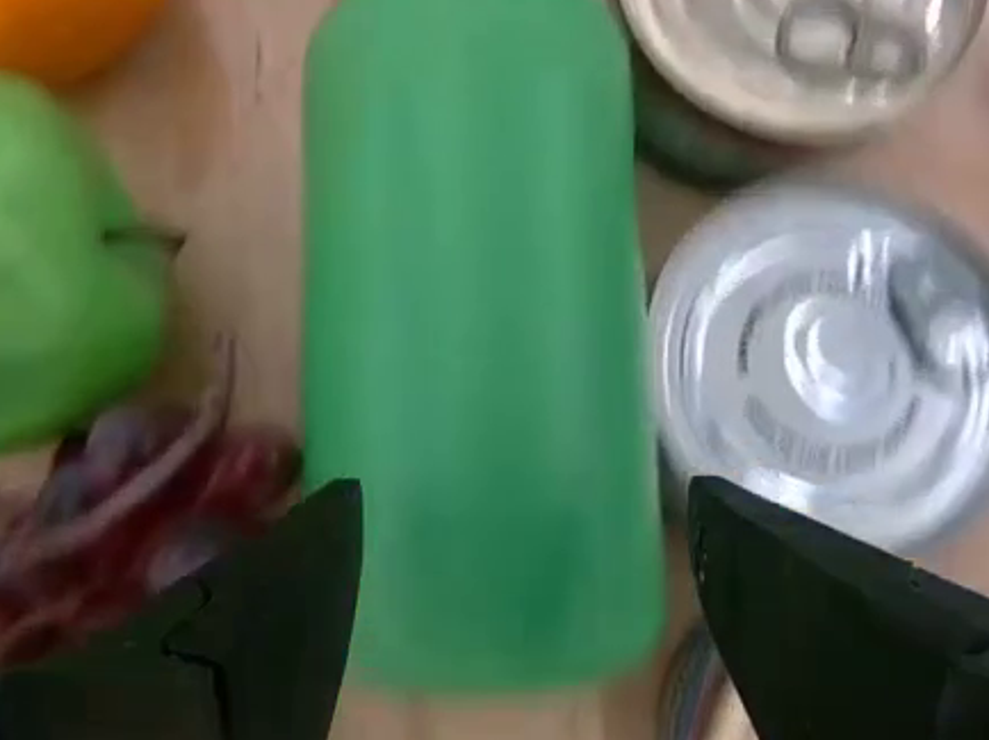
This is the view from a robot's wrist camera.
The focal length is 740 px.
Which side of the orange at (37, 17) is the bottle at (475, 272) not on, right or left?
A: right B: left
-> B: left
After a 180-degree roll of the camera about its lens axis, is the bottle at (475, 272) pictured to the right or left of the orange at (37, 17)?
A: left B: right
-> A: left
